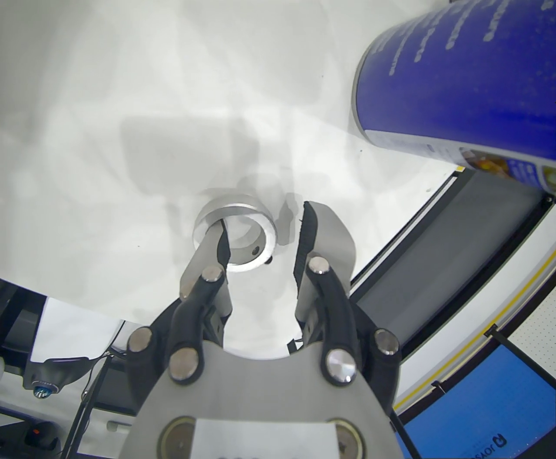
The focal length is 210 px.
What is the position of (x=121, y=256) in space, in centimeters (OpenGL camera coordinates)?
(-9.9, -2.3, -13.2)

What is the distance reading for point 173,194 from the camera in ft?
0.397

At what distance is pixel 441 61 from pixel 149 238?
16.4 centimetres

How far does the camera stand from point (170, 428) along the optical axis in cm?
4.4

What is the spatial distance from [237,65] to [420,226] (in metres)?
0.532

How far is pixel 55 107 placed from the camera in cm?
9.1

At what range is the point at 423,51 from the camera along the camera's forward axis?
70 millimetres

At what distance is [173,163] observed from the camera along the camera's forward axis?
0.113 metres

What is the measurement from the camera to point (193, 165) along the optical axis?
4.57 inches

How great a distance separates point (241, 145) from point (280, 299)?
0.404 feet

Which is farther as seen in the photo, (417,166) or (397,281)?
(397,281)

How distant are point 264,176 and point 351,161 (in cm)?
5.7

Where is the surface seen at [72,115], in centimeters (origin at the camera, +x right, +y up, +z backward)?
(-9.8, 5.2, -9.4)

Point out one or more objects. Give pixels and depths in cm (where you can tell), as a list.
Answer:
- small metal ring [234,237]
- blue spray can [456,73]: 5.9 cm

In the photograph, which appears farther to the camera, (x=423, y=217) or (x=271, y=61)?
(x=423, y=217)

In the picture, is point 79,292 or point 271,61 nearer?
point 271,61

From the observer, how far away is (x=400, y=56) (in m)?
0.081

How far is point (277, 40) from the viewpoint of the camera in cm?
9.7
